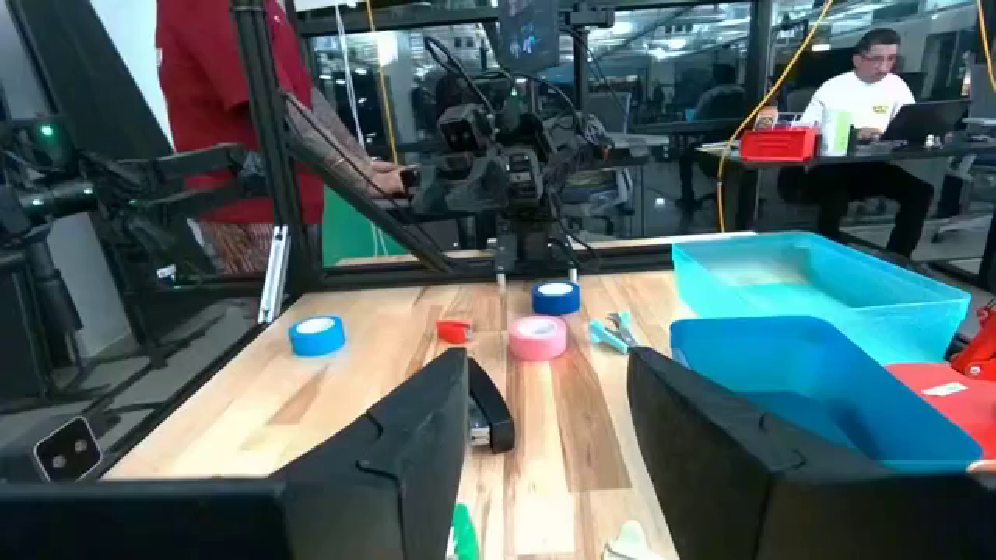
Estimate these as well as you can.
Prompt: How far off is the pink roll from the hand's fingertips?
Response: Roughly 43.2 cm

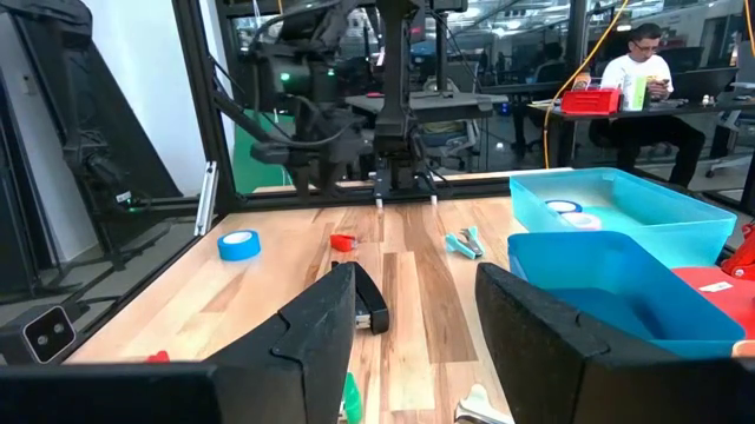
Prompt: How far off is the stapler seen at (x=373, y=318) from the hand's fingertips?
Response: Roughly 28.2 cm

